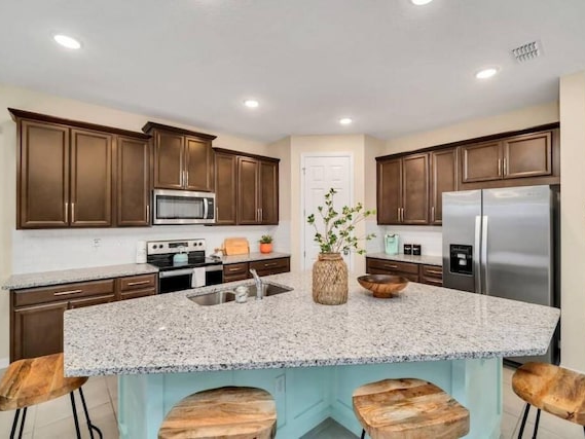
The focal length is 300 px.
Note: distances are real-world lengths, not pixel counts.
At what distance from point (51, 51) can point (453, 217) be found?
13.1ft

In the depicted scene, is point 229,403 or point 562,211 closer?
point 229,403

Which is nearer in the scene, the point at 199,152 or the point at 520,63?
the point at 520,63

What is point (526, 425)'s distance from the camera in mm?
2013

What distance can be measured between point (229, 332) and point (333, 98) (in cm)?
265

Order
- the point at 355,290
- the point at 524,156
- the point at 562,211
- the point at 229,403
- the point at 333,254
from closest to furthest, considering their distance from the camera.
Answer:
the point at 229,403 → the point at 333,254 → the point at 355,290 → the point at 562,211 → the point at 524,156

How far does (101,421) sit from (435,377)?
2.26 meters

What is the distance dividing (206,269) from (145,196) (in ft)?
3.59

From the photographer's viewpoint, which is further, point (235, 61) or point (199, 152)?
point (199, 152)

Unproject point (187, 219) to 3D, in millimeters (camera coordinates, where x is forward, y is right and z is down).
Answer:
(3789, -1308, 0)

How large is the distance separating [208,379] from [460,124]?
4.17 metres

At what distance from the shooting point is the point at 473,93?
9.78ft

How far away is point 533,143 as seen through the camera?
10.2 ft

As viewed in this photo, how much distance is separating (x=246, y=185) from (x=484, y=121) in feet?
10.8

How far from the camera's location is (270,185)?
4721 mm

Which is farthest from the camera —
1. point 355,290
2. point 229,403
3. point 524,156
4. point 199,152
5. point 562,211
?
point 199,152

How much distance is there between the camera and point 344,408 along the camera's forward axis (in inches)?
76.7

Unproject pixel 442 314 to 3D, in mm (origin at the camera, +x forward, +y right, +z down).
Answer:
(1595, 816, 513)

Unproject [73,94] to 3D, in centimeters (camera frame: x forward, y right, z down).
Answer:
(315, -225, -129)

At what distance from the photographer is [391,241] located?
14.8ft

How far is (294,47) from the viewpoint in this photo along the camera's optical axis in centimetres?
228

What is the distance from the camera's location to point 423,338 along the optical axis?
4.20ft

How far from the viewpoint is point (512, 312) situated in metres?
1.63
